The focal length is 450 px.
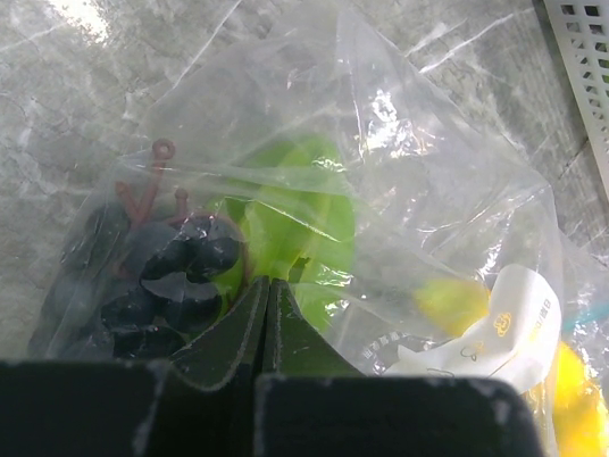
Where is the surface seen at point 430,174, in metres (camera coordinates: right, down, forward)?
(0.067, -0.029, 0.239)

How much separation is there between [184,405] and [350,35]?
0.600 ft

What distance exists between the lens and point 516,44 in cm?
24.6

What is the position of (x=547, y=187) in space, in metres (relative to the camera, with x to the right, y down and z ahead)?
(0.160, -0.027, 0.298)

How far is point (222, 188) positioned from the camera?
6.46 inches

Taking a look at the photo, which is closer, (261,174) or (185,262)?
(185,262)

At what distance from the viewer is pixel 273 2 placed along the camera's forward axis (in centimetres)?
17.1

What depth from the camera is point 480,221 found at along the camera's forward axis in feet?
0.89

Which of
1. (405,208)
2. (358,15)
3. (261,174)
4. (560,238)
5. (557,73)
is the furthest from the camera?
(560,238)

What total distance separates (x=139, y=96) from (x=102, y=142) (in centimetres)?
2.1

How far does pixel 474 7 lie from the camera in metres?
0.22

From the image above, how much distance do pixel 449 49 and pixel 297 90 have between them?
89 mm

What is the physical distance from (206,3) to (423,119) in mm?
120

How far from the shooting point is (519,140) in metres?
0.27

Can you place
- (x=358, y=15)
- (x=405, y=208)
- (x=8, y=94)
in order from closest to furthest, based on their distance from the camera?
(x=8, y=94) < (x=358, y=15) < (x=405, y=208)

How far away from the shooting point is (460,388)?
33 millimetres

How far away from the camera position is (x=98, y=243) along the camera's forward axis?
0.521 feet

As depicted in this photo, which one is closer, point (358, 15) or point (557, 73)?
point (358, 15)

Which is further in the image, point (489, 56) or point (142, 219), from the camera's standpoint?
point (489, 56)

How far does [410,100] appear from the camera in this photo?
0.22 m

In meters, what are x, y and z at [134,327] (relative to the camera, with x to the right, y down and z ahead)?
(-0.053, 0.031, 0.135)

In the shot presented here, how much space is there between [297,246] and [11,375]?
0.13 metres

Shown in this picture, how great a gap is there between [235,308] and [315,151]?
0.09m
